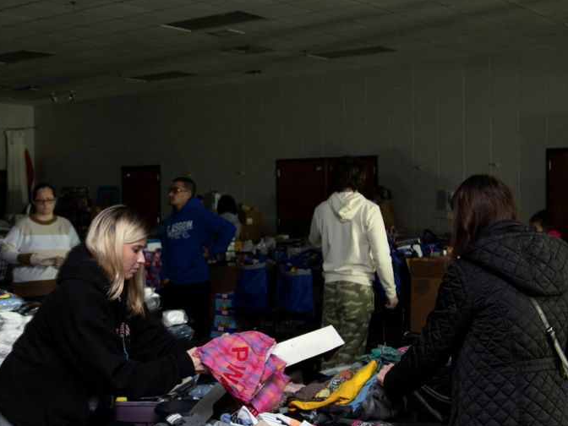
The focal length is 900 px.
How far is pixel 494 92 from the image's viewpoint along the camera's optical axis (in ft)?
39.9

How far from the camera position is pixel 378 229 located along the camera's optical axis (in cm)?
641

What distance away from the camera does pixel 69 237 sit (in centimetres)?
695

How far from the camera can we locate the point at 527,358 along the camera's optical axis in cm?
271

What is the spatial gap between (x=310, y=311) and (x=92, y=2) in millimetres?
3910

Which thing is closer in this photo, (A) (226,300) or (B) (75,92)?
(A) (226,300)

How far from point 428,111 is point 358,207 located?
6.55 meters

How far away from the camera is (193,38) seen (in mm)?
10418

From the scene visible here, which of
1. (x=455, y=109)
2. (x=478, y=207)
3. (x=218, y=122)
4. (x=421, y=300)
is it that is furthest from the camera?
(x=218, y=122)

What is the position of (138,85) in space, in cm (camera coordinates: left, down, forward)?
(240, -209, 1458)

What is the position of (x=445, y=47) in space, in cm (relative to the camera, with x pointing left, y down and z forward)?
(-198, -206, 1148)

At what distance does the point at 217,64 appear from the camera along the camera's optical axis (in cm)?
1255

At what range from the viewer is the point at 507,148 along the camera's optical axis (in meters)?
12.1

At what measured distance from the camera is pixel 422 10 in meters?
9.19

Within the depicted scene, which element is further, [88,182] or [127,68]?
[88,182]

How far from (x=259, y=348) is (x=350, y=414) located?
432 millimetres

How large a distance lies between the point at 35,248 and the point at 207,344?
3.50 m

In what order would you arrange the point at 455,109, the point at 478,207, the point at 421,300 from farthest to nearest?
the point at 455,109 → the point at 421,300 → the point at 478,207

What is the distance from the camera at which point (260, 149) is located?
568 inches

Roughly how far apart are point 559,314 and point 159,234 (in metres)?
6.04

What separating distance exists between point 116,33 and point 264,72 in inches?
158

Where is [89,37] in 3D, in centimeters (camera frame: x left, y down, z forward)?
(223, -201, 1012)

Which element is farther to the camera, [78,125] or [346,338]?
[78,125]
